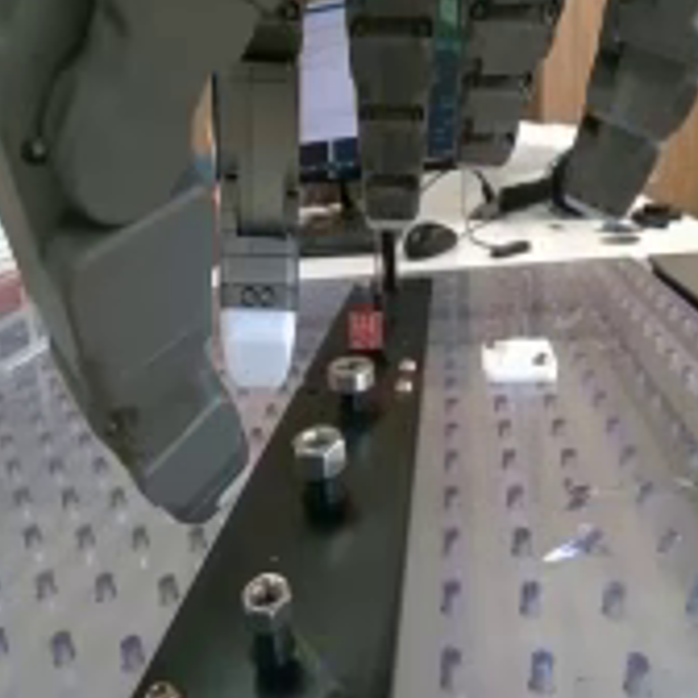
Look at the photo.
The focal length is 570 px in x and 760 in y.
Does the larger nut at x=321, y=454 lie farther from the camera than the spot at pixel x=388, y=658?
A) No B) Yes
B
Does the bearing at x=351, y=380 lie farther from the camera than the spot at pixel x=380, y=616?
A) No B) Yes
B
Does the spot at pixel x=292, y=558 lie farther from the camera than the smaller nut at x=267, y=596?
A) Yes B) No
A
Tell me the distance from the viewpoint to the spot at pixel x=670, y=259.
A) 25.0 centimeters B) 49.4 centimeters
B
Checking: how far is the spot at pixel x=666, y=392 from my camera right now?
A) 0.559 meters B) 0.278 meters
B
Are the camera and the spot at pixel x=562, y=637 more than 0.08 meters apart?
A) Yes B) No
A
